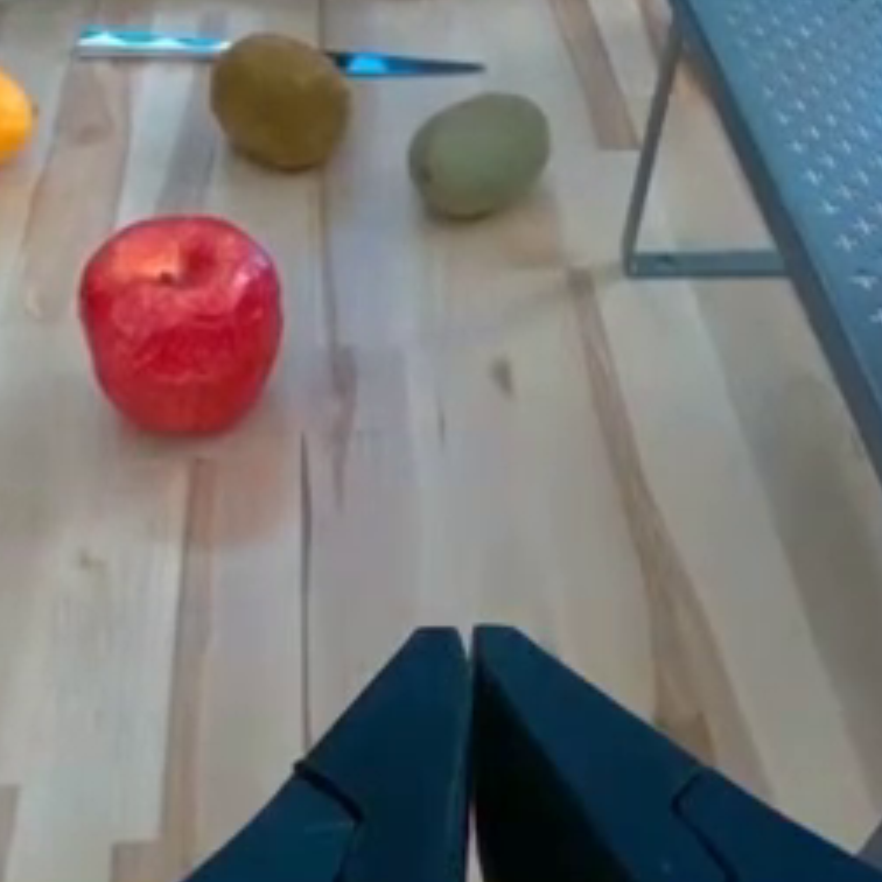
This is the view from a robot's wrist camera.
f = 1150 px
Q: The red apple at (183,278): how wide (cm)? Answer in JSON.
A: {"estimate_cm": 7.0}
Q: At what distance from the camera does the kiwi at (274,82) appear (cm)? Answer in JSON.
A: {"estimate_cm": 53.7}
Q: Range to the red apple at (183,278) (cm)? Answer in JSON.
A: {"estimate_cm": 40.7}
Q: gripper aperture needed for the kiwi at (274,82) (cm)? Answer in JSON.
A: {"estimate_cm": 7.2}
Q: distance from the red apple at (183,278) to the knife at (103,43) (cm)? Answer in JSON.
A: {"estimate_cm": 30.9}
